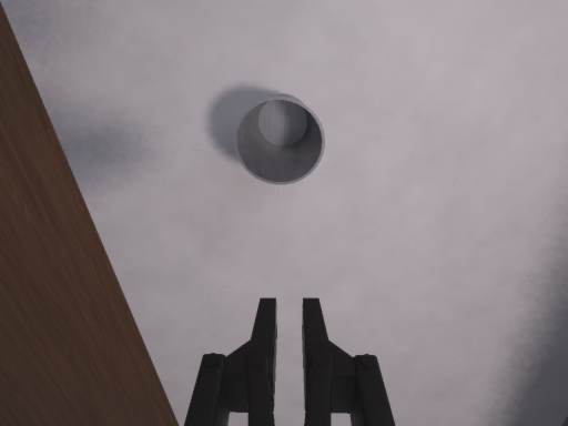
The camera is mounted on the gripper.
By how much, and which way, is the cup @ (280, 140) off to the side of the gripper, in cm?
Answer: Left 1.1 centimeters
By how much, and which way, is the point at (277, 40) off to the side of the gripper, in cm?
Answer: Left 1.3 centimeters
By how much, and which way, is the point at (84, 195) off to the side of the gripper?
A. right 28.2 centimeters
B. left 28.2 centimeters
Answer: B
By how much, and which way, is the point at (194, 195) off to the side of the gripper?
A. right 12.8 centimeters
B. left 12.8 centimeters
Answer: B
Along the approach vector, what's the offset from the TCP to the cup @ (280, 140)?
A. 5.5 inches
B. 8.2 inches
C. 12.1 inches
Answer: C
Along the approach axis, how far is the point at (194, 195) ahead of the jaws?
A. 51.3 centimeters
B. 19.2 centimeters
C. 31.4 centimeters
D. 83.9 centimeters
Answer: C
